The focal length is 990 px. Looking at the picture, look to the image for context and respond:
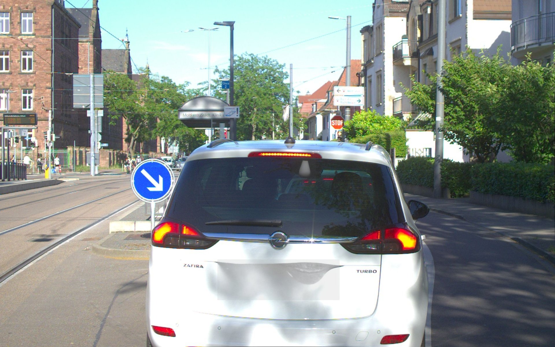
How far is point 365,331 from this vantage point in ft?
18.9

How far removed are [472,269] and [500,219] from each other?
10.8 metres

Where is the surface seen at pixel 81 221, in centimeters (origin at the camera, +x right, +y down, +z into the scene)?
(-448, 118, 2279)

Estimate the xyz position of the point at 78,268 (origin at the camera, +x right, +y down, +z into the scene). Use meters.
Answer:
(-2.66, 1.32, 13.37)

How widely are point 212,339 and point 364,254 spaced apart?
3.32 feet

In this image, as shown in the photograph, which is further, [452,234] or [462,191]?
[462,191]

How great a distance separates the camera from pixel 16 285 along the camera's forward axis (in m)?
11.7

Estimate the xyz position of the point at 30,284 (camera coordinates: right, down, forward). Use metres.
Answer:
(-2.91, 1.35, 11.75)

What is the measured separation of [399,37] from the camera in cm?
6678

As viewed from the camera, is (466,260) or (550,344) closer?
(550,344)

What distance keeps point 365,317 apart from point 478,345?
9.63 ft

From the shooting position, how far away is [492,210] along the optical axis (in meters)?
27.2

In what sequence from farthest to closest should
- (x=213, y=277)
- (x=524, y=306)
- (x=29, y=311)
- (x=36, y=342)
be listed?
1. (x=524, y=306)
2. (x=29, y=311)
3. (x=36, y=342)
4. (x=213, y=277)

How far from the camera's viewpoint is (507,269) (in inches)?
553

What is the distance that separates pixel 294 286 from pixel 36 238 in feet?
42.6

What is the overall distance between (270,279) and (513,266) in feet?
30.8

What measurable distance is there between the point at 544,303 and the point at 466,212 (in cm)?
1567

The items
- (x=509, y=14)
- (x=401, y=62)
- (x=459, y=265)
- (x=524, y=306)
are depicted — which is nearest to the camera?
(x=524, y=306)

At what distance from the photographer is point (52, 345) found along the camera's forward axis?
8.11 meters

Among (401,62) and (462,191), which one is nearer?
(462,191)

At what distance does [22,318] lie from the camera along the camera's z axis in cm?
931

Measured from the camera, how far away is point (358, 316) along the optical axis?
5.77 meters

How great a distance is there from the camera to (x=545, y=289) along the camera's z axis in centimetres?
1212
